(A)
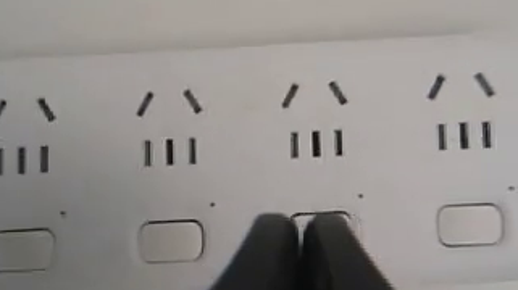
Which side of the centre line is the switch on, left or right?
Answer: right
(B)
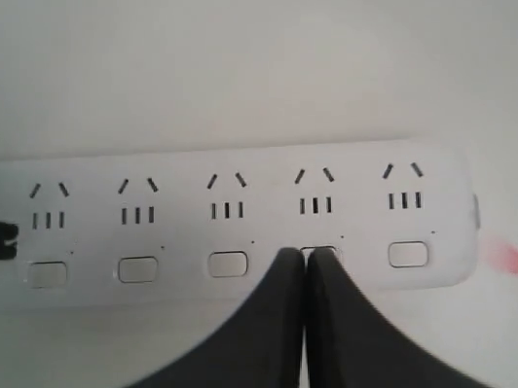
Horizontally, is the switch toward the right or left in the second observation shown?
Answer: right
